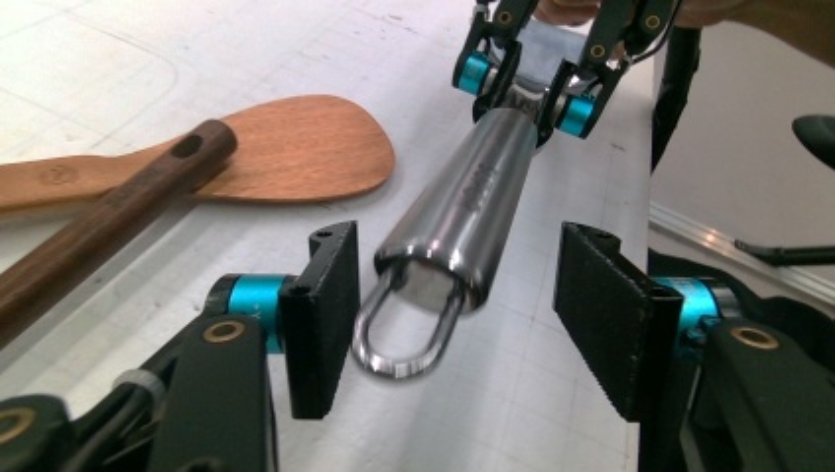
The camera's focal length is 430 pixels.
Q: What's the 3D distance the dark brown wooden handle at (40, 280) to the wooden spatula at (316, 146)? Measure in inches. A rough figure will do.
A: Approx. 5 inches
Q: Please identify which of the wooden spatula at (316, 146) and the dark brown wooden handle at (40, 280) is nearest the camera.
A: The dark brown wooden handle
